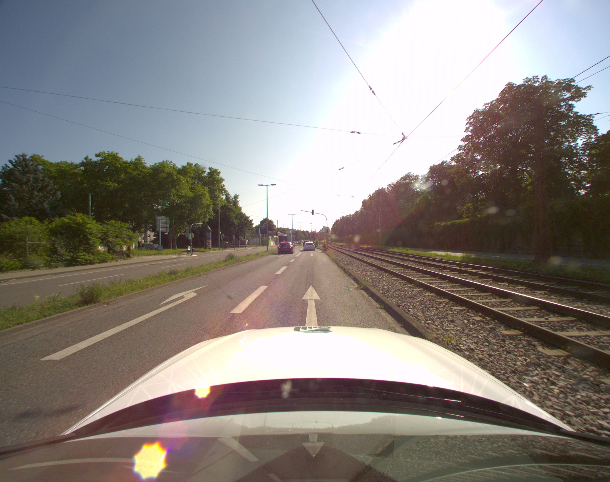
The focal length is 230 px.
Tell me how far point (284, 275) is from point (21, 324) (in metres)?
7.74

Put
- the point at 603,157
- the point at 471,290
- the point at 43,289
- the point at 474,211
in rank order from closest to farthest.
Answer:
the point at 471,290 < the point at 43,289 < the point at 603,157 < the point at 474,211

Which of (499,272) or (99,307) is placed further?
(499,272)

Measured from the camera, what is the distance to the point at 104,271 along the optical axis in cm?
1549

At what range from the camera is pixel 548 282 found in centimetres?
753

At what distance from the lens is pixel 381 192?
44.2m

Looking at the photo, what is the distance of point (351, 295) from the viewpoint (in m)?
6.55

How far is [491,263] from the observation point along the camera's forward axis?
1164 cm

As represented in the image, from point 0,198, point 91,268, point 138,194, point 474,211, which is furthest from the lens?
point 138,194

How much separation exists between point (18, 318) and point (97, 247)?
60.1 ft

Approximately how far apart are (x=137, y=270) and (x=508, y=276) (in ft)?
66.4

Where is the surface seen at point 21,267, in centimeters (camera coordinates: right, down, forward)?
(-1758, 169, 1394)

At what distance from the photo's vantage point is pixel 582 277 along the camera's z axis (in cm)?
766

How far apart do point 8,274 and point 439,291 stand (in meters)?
22.1

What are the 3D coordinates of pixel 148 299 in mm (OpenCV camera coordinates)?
(-4439, 1642, 6297)

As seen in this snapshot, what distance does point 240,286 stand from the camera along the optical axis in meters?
8.30

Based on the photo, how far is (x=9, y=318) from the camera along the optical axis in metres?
4.26

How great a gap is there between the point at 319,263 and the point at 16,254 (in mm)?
24116

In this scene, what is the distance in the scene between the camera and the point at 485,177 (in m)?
18.6

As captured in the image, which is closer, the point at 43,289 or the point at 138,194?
the point at 43,289

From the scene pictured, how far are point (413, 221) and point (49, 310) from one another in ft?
110

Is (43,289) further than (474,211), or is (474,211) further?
(474,211)

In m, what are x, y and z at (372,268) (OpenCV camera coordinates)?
(3.43, 1.56, 12.32)
